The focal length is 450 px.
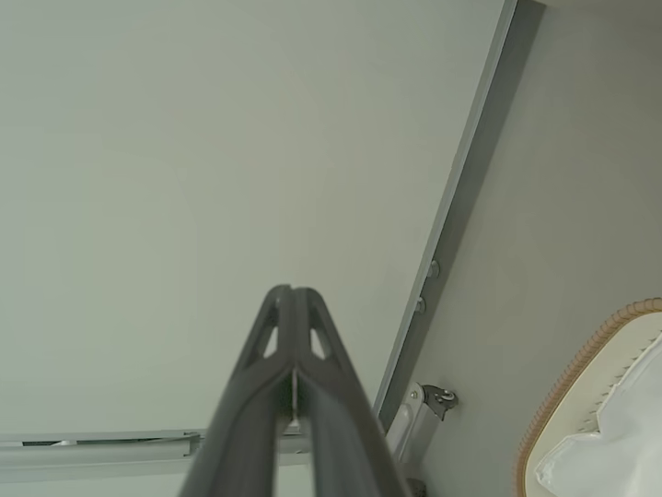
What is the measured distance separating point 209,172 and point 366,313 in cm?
40.8

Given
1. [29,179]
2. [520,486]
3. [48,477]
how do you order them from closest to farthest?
[520,486]
[29,179]
[48,477]

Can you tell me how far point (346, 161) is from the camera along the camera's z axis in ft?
2.391

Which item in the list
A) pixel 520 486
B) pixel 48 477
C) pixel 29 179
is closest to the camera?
pixel 520 486

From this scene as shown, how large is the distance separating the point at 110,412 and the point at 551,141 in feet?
3.032

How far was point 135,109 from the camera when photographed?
0.619 metres

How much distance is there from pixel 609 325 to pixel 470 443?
507mm

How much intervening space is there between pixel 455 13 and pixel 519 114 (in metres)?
0.192

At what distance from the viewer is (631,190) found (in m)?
0.558

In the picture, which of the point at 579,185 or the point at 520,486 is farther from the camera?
the point at 579,185

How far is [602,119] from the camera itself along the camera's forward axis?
0.600m

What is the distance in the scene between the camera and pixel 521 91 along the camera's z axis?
0.746 m

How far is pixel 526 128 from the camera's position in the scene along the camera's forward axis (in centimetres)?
72.7

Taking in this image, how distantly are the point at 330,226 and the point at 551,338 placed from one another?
1.205 ft

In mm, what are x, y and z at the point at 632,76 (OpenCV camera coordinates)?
(348, -198, 561)

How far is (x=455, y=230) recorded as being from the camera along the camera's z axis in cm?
89.7

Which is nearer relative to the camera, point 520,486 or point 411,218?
point 520,486

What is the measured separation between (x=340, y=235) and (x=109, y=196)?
38.3cm

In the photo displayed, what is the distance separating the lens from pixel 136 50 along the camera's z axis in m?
0.585

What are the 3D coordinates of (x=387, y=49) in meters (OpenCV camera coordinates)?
(0.078, -0.281, 0.659)

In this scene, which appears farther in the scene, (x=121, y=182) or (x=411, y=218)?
(x=411, y=218)

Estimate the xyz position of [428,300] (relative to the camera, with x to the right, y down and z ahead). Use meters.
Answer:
(0.203, 0.110, 0.980)

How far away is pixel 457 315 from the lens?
0.877 metres
